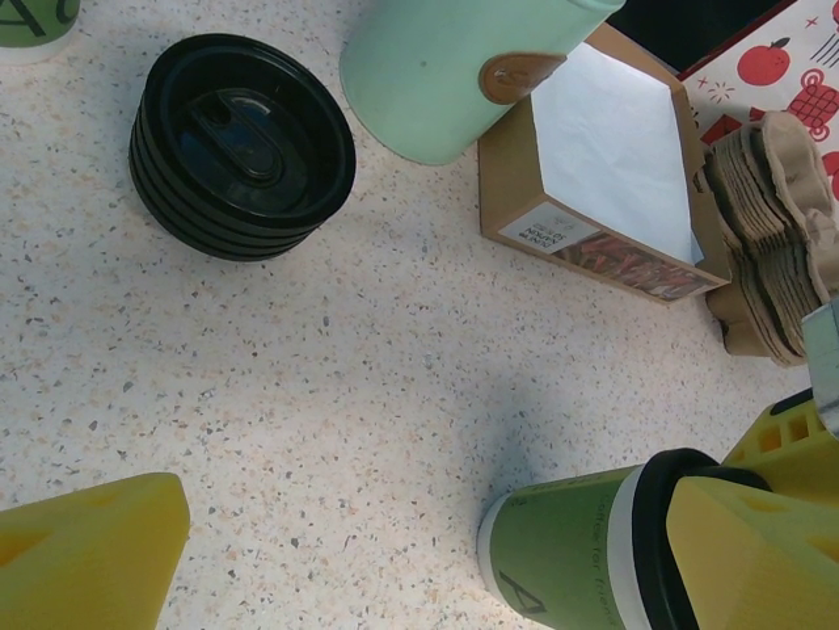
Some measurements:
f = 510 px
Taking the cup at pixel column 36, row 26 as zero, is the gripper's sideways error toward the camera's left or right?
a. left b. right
b
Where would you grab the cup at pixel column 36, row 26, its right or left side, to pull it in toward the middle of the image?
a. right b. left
a
